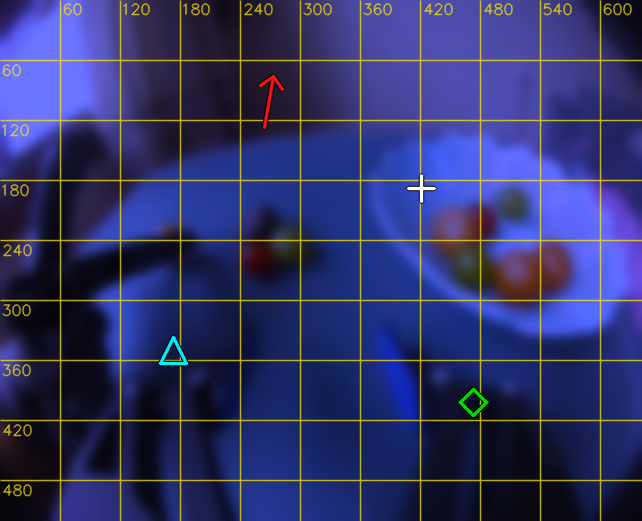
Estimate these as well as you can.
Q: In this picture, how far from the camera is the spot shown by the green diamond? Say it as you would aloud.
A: Sixty-one millimetres
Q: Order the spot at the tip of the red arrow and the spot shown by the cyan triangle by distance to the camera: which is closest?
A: The spot shown by the cyan triangle
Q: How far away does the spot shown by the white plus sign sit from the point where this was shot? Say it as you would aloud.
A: Two hundred one millimetres
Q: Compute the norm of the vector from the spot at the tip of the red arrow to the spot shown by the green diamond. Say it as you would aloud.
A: One thousand four hundred sixty millimetres
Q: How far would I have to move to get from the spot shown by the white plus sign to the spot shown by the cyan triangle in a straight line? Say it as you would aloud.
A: Two hundred forty-eight millimetres
